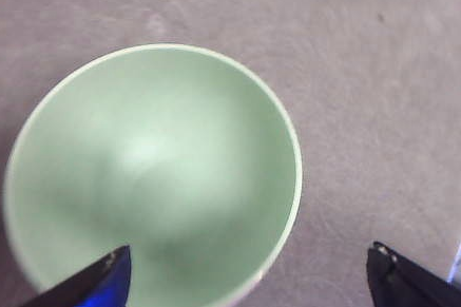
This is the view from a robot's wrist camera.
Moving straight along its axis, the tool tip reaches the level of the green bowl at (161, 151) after 21.9 centimetres.
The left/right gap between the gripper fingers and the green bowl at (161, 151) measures 6.5 centimetres left.
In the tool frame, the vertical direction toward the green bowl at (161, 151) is down.
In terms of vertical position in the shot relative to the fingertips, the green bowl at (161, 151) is further up.
